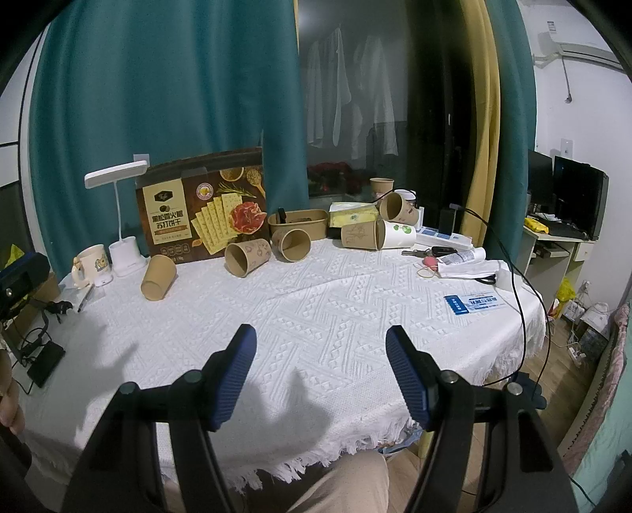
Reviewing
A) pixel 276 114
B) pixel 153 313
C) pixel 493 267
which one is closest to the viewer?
pixel 153 313

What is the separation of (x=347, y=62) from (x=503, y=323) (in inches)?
51.61

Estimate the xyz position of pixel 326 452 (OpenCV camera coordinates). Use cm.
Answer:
(0.8, 21.5, 21.6)

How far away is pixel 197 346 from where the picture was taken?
1.020 feet

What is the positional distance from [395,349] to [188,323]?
36.4 cm

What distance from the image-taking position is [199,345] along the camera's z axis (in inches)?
12.29

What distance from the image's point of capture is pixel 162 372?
10.15 inches

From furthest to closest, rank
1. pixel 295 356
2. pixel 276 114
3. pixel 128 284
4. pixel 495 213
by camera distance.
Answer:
1. pixel 495 213
2. pixel 276 114
3. pixel 128 284
4. pixel 295 356

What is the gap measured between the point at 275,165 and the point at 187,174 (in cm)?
24.6

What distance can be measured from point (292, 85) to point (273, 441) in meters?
0.704

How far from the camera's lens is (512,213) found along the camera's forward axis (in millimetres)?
755

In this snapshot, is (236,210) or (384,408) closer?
(384,408)

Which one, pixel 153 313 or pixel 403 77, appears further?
pixel 403 77

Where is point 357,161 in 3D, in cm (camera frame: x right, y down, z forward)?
(19.6, -53.2, 116.8)

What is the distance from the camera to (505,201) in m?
0.773

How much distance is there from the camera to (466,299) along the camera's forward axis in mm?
378

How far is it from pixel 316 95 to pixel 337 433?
3.807 ft

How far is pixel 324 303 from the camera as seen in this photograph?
40.3 cm

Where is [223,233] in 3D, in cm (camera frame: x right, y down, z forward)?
(-23.7, -7.6, 56.4)

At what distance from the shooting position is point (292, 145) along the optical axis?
59.1 centimetres

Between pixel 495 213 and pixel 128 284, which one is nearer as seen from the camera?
pixel 128 284

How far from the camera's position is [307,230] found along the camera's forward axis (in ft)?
2.067

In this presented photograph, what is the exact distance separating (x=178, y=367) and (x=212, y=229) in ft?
1.207
